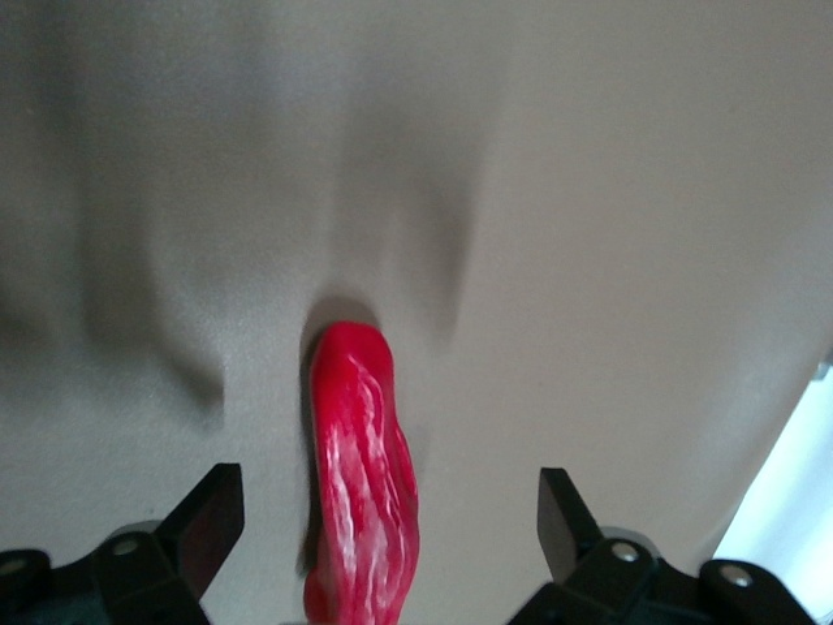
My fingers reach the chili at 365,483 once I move 1 cm to the left, 1 cm up and 1 cm back.
